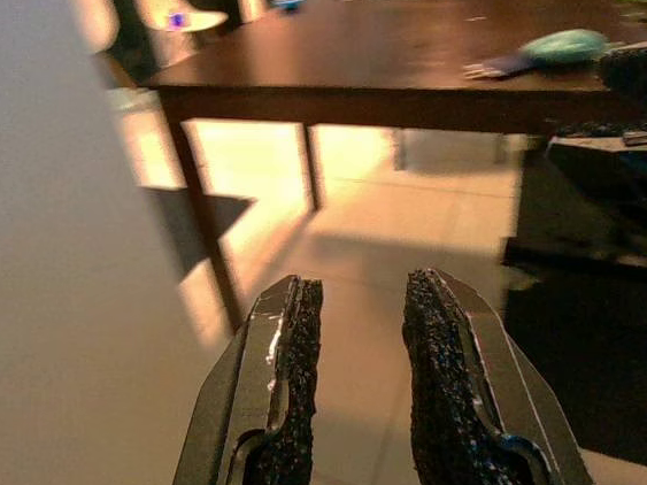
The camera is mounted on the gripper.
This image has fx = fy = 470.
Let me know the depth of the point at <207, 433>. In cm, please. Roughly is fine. 7 cm
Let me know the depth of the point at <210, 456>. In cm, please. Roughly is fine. 6 cm
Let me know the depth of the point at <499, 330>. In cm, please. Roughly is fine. 8 cm
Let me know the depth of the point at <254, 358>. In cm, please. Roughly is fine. 8 cm
